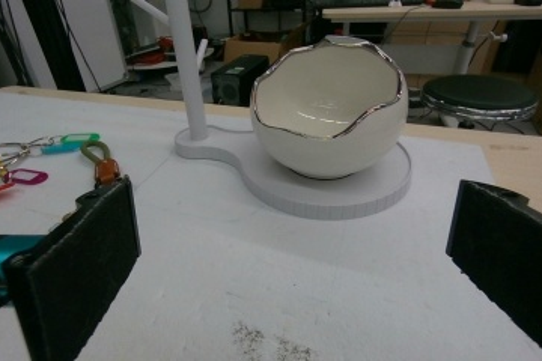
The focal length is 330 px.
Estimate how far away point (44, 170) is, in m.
0.361
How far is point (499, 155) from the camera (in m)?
0.350
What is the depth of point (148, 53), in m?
2.556
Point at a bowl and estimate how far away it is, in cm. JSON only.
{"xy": [328, 95], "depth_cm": 32.9}
